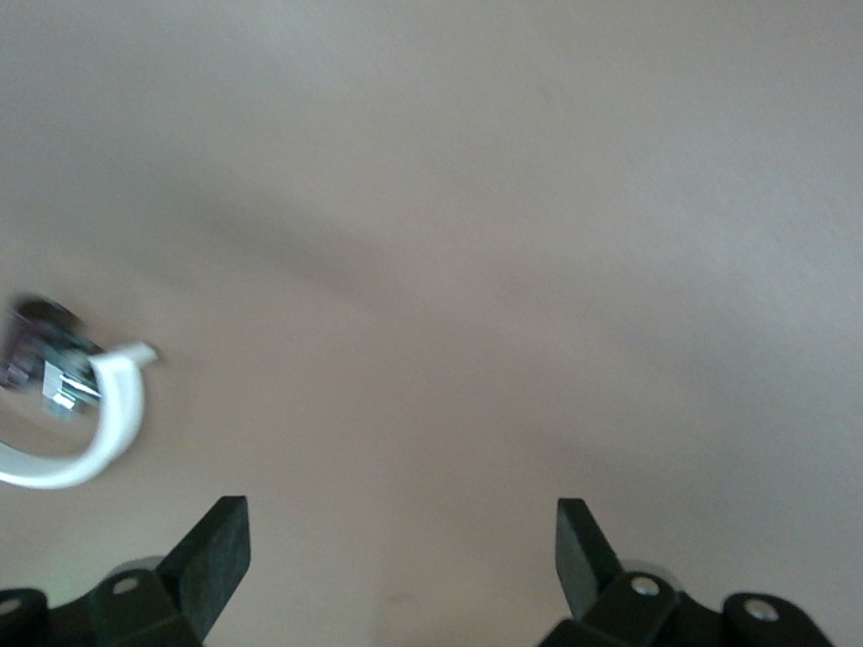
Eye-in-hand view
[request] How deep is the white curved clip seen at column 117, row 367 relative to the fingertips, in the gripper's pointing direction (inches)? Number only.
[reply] 7.2
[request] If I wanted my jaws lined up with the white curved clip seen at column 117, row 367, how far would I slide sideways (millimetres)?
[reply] left 201
